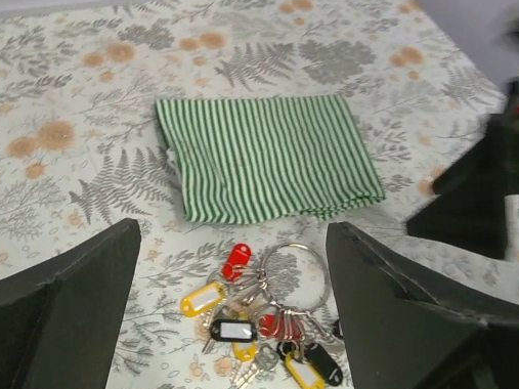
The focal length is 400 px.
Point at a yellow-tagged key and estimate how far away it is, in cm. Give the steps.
Pixel: (205, 298)
Edge pixels: (183, 311), (226, 287)
Span in the image = √((226 - 183)² + (311 - 287)²) = 49 px
Physical span ≈ 5.1 cm
Distance from the camera = focal length · physical span / span in the image = 400 · 5.1 / 49 = 41.6 cm
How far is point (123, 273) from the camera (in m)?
0.129
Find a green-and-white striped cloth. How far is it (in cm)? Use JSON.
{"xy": [264, 159], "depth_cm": 52.0}
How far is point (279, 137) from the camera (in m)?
0.545
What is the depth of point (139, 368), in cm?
37.7
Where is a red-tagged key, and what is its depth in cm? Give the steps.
Pixel: (240, 256)
Edge pixels: (228, 279), (245, 244)
Span in the image = √((245 - 228)² + (279 - 244)²) = 39 px
Physical span ≈ 4.6 cm
Distance from the camera = focal length · physical span / span in the image = 400 · 4.6 / 39 = 47.2 cm
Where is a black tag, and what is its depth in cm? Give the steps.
Pixel: (318, 358)
Edge pixels: (308, 345), (340, 383)
Span in the image = √((340 - 308)² + (383 - 345)²) = 50 px
Physical span ≈ 4.8 cm
Distance from the camera = focal length · physical span / span in the image = 400 · 4.8 / 50 = 38.4 cm
